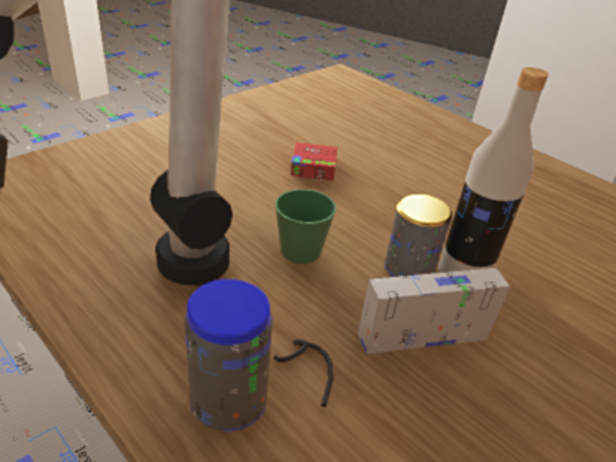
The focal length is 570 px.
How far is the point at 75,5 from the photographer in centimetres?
241.6

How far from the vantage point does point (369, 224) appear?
0.943 metres

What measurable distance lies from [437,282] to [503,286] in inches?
3.10

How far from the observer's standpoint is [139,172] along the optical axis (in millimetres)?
1013

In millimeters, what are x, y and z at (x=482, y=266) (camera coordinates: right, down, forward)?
(243, 50, 811)

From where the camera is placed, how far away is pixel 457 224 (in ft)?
2.630

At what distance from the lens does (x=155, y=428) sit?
593 millimetres

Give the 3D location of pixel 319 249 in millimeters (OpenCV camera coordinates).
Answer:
(17, 28, 840)

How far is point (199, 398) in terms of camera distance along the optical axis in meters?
0.575

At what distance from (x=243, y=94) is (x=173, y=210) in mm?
663

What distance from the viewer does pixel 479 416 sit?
0.651 m

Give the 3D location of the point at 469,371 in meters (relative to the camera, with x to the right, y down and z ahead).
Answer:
(0.198, 0.174, 0.704)

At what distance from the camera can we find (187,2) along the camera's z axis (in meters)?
0.599

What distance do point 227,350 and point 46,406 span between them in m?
0.995

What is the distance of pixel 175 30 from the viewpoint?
0.622 meters
